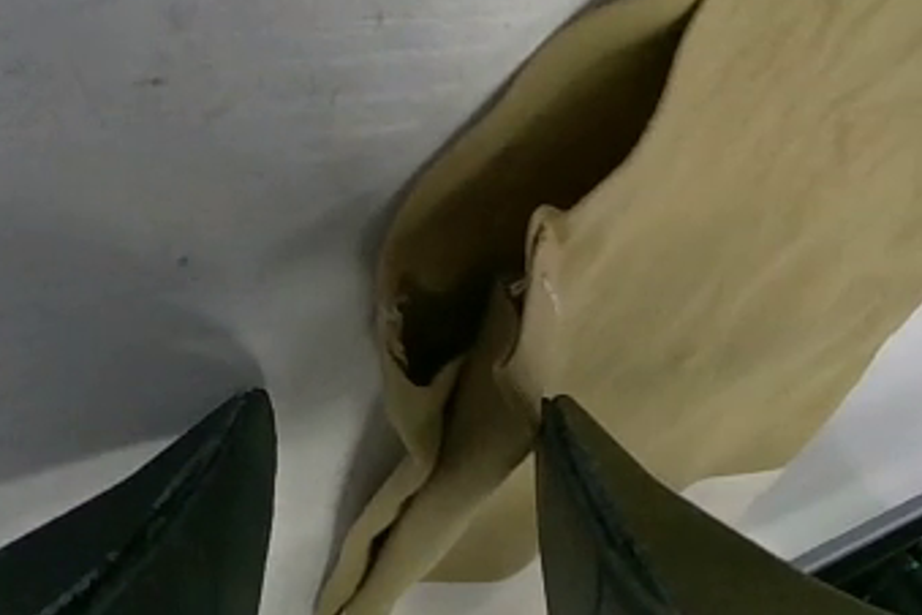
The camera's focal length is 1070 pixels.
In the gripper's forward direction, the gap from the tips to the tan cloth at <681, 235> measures 3.4 cm.
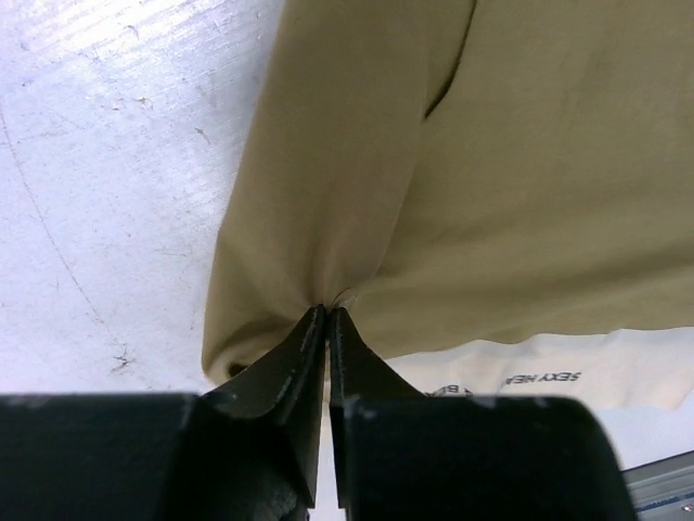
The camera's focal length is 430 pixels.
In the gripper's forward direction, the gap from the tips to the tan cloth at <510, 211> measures 3.3 cm.
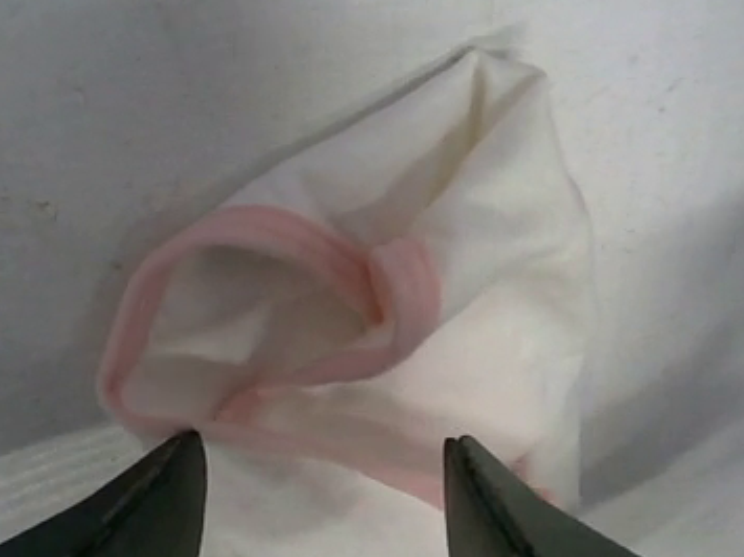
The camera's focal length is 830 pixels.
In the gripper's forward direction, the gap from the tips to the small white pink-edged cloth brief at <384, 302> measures 2.5 cm.
